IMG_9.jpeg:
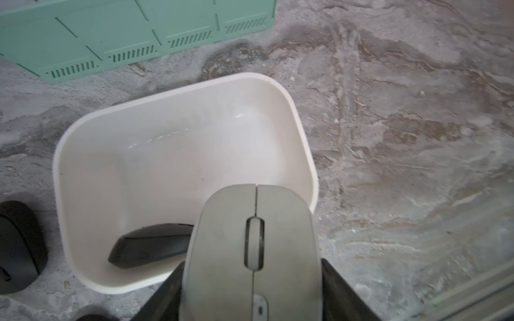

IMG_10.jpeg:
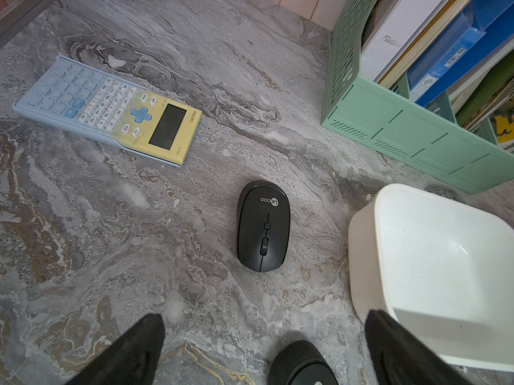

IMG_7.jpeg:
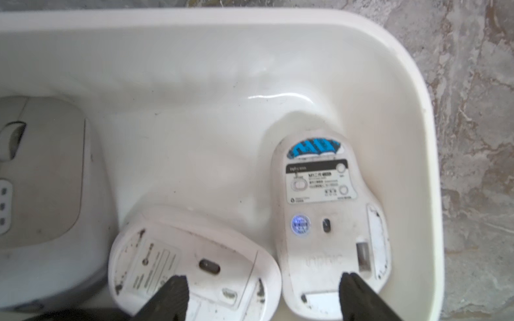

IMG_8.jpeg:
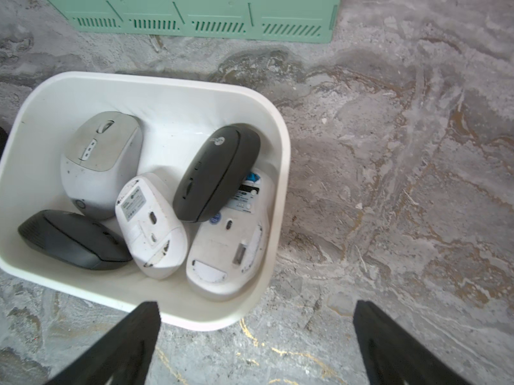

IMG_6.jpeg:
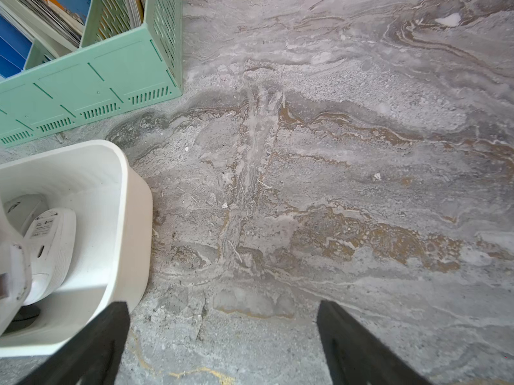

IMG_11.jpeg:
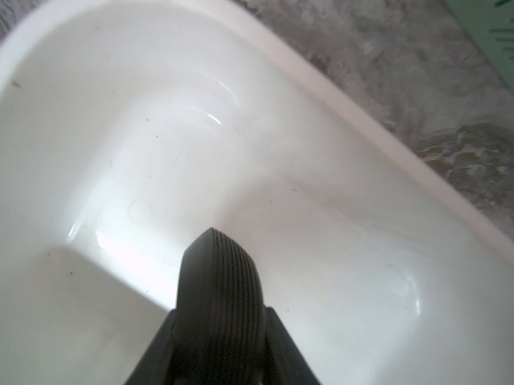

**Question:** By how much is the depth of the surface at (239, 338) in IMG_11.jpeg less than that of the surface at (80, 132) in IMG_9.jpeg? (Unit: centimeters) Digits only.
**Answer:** 10.9

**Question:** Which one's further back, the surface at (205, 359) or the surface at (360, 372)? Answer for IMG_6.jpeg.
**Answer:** surface at (205, 359)

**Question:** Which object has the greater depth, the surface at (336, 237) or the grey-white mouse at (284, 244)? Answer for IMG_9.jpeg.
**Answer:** surface at (336, 237)

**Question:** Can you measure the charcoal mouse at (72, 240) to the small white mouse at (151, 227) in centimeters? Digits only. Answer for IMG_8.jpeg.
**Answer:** 5.9

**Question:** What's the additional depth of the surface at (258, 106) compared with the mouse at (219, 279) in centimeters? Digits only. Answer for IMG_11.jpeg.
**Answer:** 5.5

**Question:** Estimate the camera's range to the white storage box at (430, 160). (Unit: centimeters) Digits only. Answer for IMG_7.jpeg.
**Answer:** 9.7

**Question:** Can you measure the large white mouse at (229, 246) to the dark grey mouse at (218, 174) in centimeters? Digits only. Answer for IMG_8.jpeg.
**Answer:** 5.5

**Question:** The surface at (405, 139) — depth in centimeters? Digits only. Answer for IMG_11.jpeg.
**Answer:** 15.2

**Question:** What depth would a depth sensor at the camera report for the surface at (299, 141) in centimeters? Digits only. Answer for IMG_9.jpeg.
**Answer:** 19.5

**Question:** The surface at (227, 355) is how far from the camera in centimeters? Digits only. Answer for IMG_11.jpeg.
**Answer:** 6.4

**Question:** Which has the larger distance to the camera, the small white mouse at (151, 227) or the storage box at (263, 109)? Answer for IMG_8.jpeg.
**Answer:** small white mouse

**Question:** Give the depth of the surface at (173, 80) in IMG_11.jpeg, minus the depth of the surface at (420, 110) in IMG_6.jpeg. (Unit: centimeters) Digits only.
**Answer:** -11.8

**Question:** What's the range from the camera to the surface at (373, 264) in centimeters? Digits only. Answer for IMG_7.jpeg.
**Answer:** 12.4

